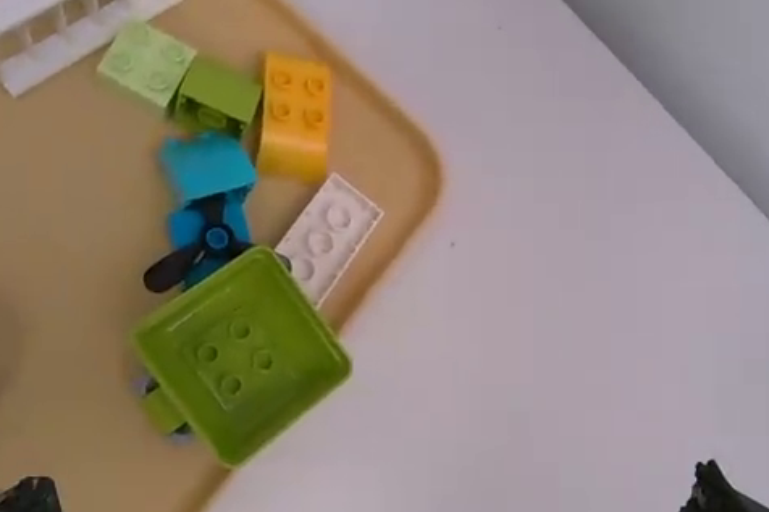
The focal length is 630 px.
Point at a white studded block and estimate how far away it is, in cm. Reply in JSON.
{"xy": [328, 233], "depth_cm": 29.9}
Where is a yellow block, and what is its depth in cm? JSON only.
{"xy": [296, 107], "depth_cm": 29.7}
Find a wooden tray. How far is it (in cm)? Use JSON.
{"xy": [16, 212], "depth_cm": 26.4}
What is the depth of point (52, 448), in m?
0.252
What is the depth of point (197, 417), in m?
0.238
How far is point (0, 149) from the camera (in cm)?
26.7
